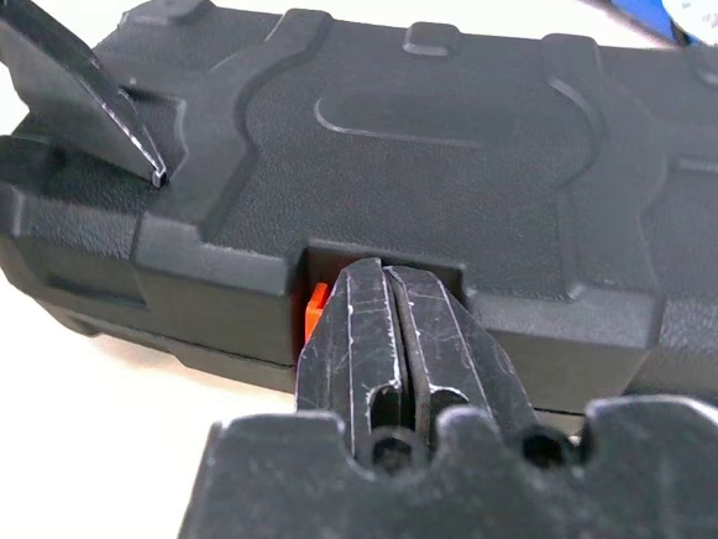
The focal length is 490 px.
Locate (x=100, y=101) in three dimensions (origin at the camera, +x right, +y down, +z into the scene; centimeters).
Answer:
(-6.2, -4.0, 11.6)

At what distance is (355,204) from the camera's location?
0.118 m

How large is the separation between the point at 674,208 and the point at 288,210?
0.307 ft

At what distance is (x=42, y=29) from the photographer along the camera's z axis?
114mm

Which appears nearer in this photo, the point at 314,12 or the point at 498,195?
the point at 498,195

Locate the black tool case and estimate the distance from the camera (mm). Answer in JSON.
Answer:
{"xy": [455, 134], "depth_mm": 140}

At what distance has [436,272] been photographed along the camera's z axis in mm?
103

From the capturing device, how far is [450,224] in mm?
115

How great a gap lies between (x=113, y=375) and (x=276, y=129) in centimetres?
9.2

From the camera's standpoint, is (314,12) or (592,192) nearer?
(592,192)

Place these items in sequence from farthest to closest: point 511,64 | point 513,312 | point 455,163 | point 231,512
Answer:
point 511,64, point 455,163, point 513,312, point 231,512

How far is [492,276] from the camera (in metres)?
0.104

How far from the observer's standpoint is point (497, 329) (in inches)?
3.87

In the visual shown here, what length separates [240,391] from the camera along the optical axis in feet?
0.492

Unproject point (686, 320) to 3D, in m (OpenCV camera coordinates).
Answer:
(0.069, 0.011, 0.103)

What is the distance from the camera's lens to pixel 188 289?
0.111 meters

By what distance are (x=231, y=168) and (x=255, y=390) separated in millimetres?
68

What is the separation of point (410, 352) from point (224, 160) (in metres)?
0.082
